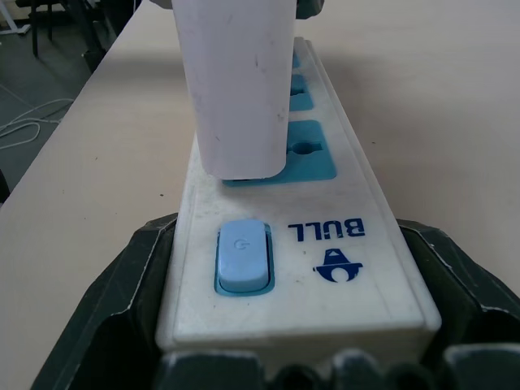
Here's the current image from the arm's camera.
To blur out the power strip at pixel <349, 288> for privacy, which half of the image should I blur, right or left?
=> Right
Going straight to the switch at pixel <242, 260> from the power strip at pixel <349, 288>, does the wrist move toward the image's right or left side?
=> Left
